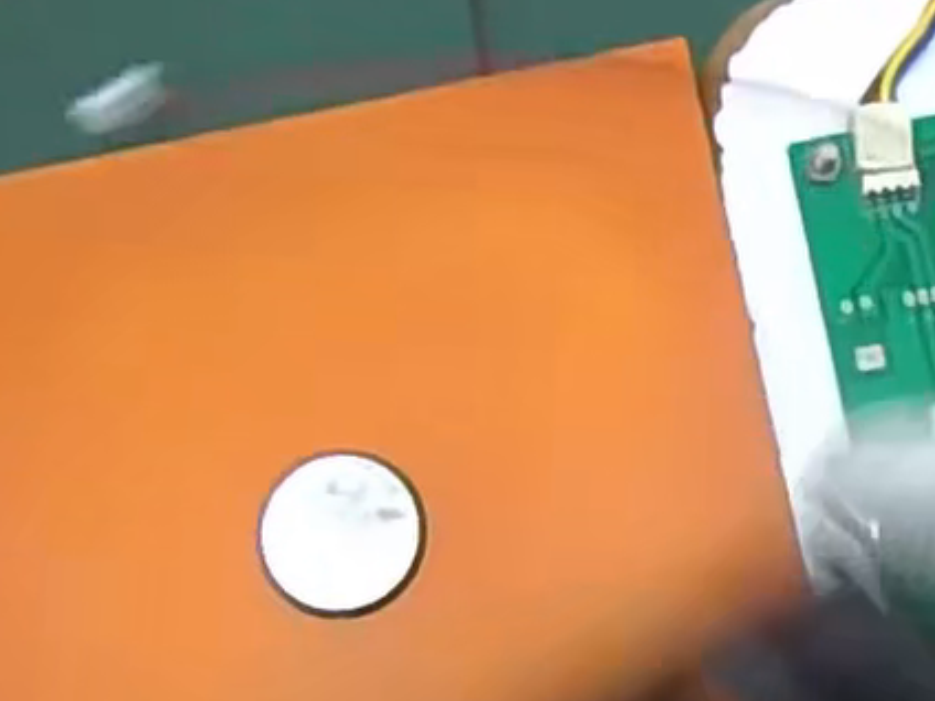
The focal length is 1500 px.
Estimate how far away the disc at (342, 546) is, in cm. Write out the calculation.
Endpoints: (255, 536), (428, 536)
True size ≈ 3.1 cm
Size in pixels = 428 − 255 = 173 px
Depth = focal length × true size / size in pixels = 1500 × 3.1 / 173 = 26.9 cm
